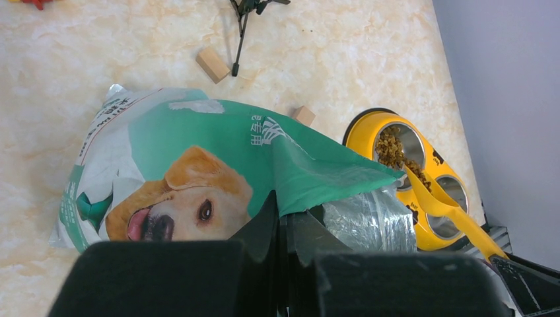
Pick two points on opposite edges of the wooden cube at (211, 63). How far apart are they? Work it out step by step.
True size ~ 5.3 cm
Edges: (201, 51), (223, 78)
Size in pixels = sqrt((223 - 201)**2 + (78 - 51)**2) = 35 px
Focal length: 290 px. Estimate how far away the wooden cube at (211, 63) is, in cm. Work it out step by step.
Distance = focal length * true size / size in pixels = 290 * 5.3 / 35 = 43.9 cm
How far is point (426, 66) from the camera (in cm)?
69.0
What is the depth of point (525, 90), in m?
0.65
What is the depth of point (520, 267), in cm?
39.3
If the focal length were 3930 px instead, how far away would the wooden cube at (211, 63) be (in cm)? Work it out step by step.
Distance = focal length * true size / size in pixels = 3930 * 5.3 / 35 = 595.1 cm
